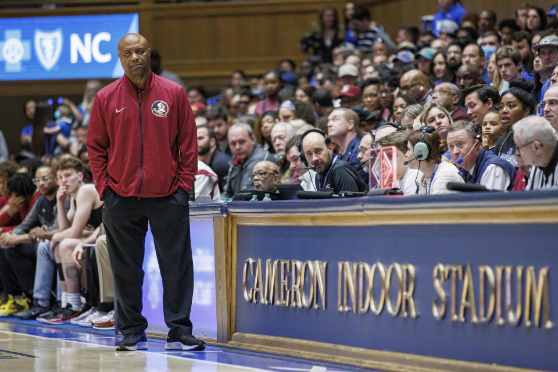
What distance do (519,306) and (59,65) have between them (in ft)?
49.7

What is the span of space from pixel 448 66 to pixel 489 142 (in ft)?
17.6

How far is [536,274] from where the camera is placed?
714cm

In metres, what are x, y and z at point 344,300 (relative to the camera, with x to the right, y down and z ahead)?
(0.40, 0.69, 9.09)

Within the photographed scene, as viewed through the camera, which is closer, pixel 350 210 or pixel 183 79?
pixel 350 210

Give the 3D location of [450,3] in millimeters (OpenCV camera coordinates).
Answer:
(2682, -2845, 23687)

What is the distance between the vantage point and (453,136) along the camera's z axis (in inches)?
426

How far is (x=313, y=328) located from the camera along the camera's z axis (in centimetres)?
958

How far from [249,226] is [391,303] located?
2337mm

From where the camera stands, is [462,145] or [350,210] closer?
[350,210]

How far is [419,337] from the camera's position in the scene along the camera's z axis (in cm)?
818

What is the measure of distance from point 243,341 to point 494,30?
35.6 feet

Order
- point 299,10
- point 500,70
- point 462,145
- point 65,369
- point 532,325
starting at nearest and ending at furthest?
point 532,325 < point 65,369 < point 462,145 < point 500,70 < point 299,10

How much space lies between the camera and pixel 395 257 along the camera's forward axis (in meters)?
8.50

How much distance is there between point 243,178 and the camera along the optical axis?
1580cm

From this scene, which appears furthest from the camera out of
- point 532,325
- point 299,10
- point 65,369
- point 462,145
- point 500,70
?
point 299,10

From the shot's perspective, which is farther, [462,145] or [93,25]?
[93,25]

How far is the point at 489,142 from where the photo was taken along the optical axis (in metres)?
12.4

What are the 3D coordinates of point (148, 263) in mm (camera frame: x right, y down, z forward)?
(-1077, 636, 12523)

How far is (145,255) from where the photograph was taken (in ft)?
41.5

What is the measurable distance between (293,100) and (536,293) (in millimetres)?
11335

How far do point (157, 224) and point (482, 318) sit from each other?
333 cm

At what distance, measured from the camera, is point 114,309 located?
41.1 feet
